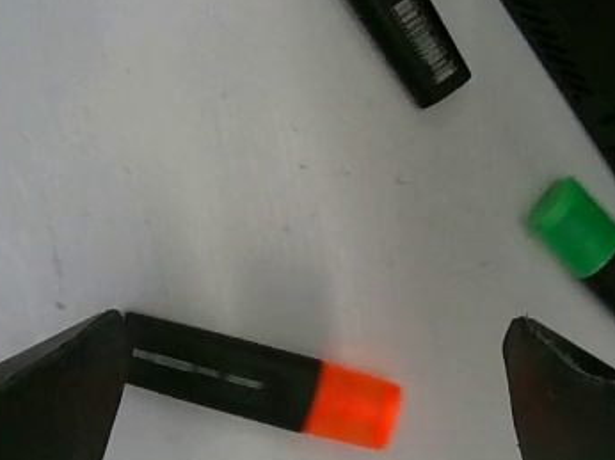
Operator: To grab the green-capped highlighter at pixel column 569, row 222, should the operator jog the gripper to the right or left, as seen in the camera image?
Robot: right
Operator: When swapping the orange-capped highlighter at pixel column 290, row 391 and the green-capped highlighter at pixel column 569, row 222, which object travels toward the right of the frame: the orange-capped highlighter at pixel column 290, row 391 or the green-capped highlighter at pixel column 569, row 222?
Robot: the orange-capped highlighter
Operator: If paint floods the photo upward from the bottom, does the green-capped highlighter at pixel column 569, row 222 stay clear of it longer than the orange-capped highlighter at pixel column 290, row 391?
Robot: yes
